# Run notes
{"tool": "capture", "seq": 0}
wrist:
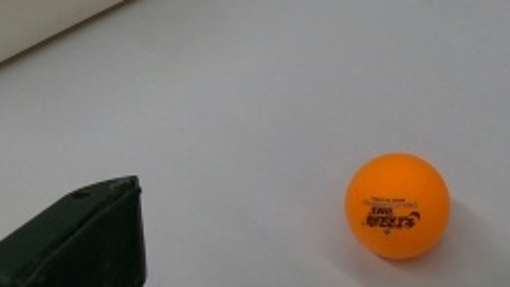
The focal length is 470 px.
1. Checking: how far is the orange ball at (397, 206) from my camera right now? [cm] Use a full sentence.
From the lens, the orange ball at (397, 206) is about 15.7 cm away.
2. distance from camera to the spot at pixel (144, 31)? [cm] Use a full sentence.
From where the picture was taken, the spot at pixel (144, 31) is about 32.1 cm away.
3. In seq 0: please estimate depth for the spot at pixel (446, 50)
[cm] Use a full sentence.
Looking through the camera, the spot at pixel (446, 50) is about 26.1 cm away.
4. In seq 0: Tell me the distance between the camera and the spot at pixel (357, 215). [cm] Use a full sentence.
The distance from the camera to the spot at pixel (357, 215) is 16.7 cm.
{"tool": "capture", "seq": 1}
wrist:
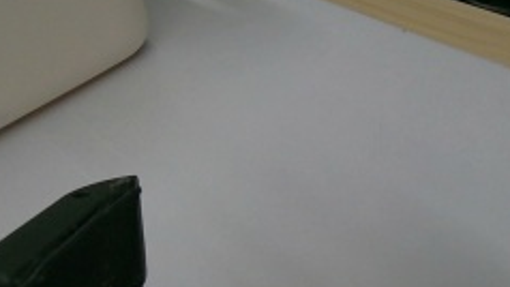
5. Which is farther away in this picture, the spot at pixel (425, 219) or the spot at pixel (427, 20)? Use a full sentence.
Of the spot at pixel (425, 219) and the spot at pixel (427, 20), the one sitting further away is the spot at pixel (427, 20).
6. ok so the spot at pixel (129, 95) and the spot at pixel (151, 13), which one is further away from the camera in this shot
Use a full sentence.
Ranking the spot at pixel (129, 95) and the spot at pixel (151, 13) by depth, the farther comes out as the spot at pixel (151, 13).
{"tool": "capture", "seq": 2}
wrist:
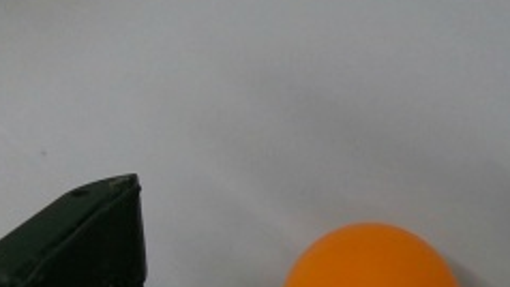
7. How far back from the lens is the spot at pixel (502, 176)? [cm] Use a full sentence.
From the lens, the spot at pixel (502, 176) is about 13.3 cm away.
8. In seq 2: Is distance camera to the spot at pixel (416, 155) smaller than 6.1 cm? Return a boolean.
False
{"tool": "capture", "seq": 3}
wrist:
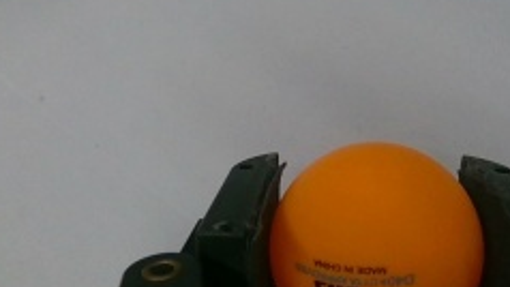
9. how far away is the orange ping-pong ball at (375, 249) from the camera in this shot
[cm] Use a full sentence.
The z-distance from the camera to the orange ping-pong ball at (375, 249) is 6.0 cm.
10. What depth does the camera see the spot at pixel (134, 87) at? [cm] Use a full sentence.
In camera coordinates, the spot at pixel (134, 87) has a depth of 15.5 cm.
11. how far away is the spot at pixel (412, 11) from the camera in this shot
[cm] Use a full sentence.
The z-distance from the camera to the spot at pixel (412, 11) is 15.0 cm.
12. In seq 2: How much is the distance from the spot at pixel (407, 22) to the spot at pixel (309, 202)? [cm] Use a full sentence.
The distance from the spot at pixel (407, 22) to the spot at pixel (309, 202) is 8.7 cm.
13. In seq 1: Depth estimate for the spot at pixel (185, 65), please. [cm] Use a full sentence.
The distance from the camera to the spot at pixel (185, 65) is 32.1 cm.
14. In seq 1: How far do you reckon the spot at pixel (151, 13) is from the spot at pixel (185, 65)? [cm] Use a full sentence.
The distance separating the spot at pixel (151, 13) and the spot at pixel (185, 65) is roughly 8.0 cm.
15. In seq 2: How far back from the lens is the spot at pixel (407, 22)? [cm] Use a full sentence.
The camera sees the spot at pixel (407, 22) at a depth of 17.7 cm.
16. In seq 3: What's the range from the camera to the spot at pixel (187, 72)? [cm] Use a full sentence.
Judging by eye, the spot at pixel (187, 72) is 15.4 cm from the camera.
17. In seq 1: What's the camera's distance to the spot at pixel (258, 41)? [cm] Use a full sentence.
The distance between the lens and the spot at pixel (258, 41) is 33.2 cm.
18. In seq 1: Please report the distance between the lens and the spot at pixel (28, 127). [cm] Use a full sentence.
The spot at pixel (28, 127) is at a depth of 29.5 cm.
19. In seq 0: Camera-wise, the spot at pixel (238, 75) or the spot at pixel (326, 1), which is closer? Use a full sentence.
Between the spot at pixel (238, 75) and the spot at pixel (326, 1), the one that comes first in depth is the spot at pixel (238, 75).
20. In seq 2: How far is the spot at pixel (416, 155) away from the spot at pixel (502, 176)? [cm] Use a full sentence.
The spot at pixel (416, 155) and the spot at pixel (502, 176) are 2.7 cm apart.
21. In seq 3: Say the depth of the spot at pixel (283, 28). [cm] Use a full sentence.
From where the picture was taken, the spot at pixel (283, 28) is about 15.6 cm away.
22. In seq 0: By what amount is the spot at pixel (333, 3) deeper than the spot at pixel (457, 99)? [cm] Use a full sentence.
How much farther the spot at pixel (333, 3) is than the spot at pixel (457, 99) from the camera: 8.0 cm.
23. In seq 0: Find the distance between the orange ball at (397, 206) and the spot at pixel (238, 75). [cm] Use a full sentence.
The spot at pixel (238, 75) lies at a distance from the orange ball at (397, 206) of about 14.5 cm.
